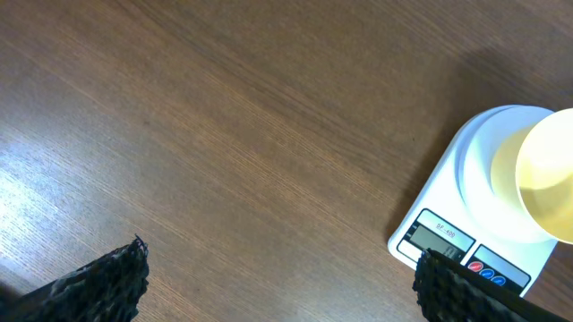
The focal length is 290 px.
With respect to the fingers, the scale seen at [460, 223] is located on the right.
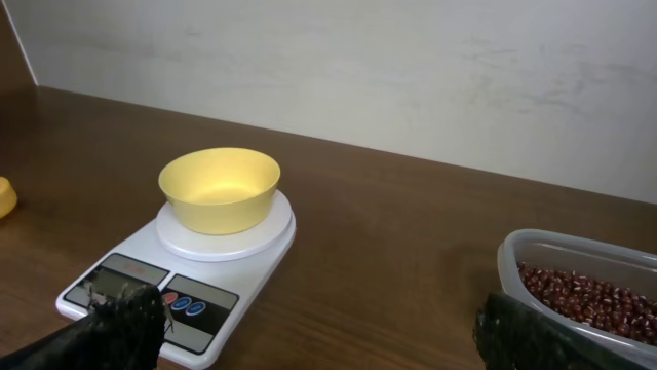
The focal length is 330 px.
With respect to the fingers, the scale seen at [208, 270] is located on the left.
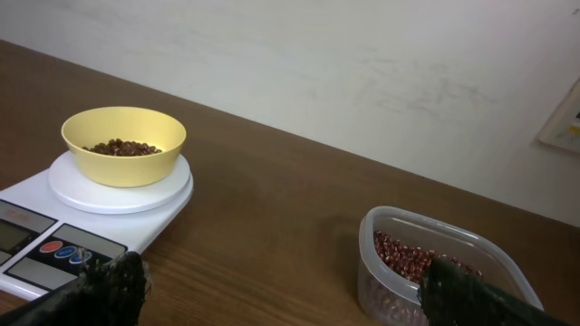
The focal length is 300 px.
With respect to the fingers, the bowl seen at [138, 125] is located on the left.
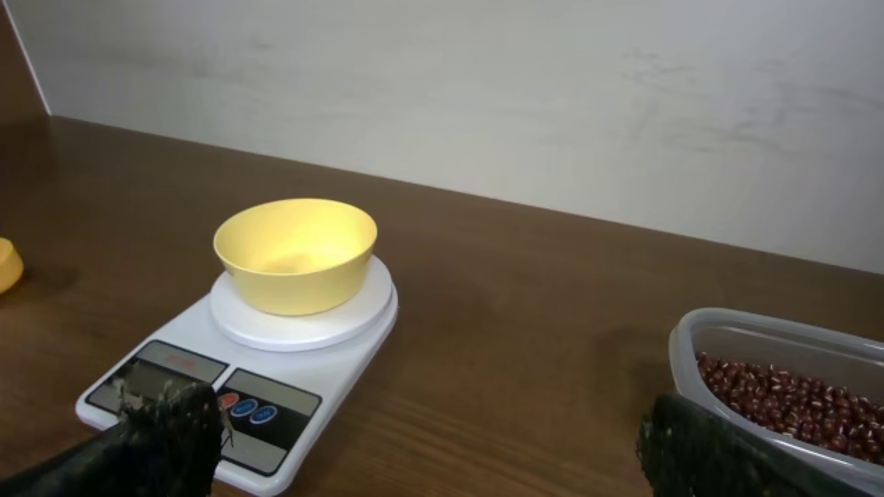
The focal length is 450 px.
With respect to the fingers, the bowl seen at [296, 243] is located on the left.
